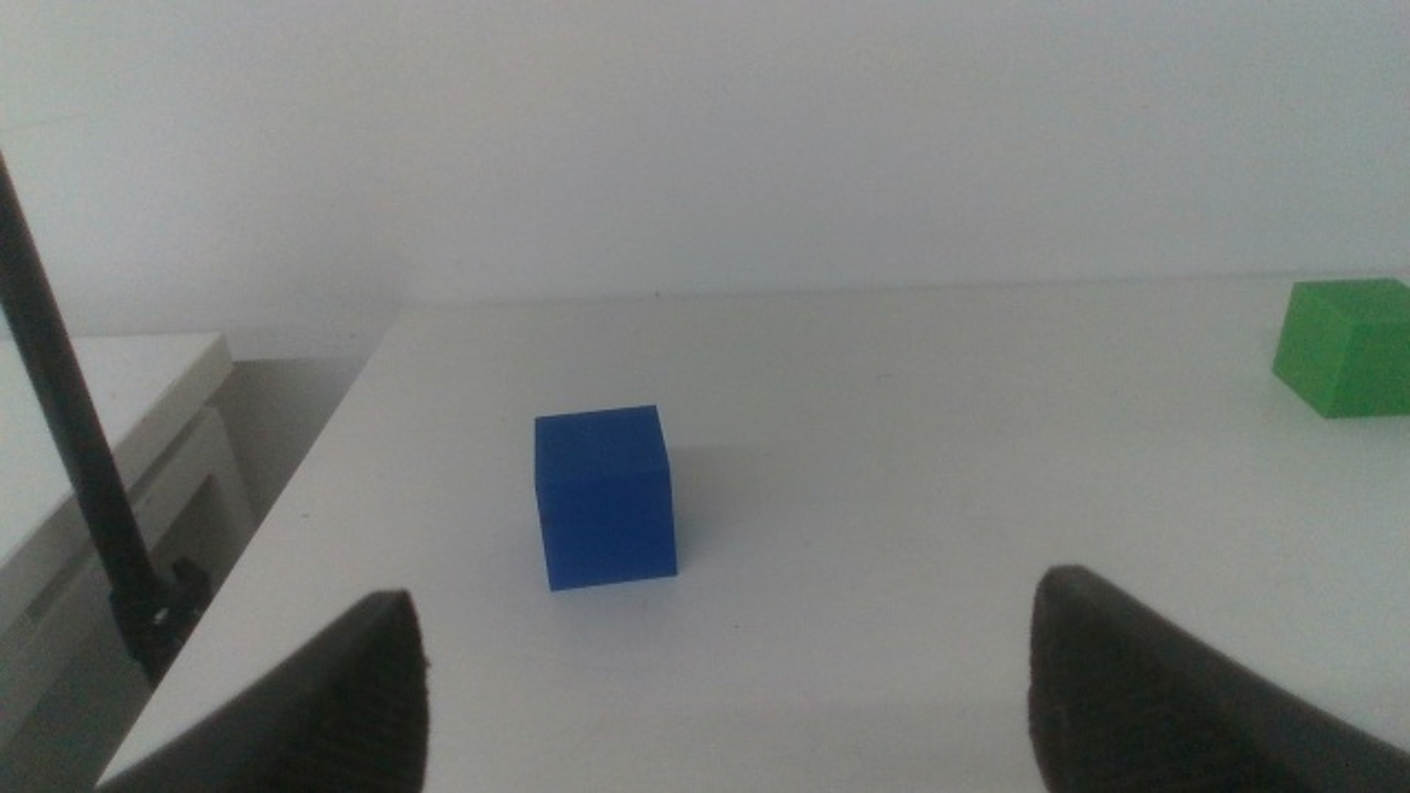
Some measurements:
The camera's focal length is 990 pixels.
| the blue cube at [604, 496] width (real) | 4.8 centimetres |
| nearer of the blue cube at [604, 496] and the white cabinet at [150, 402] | The blue cube |
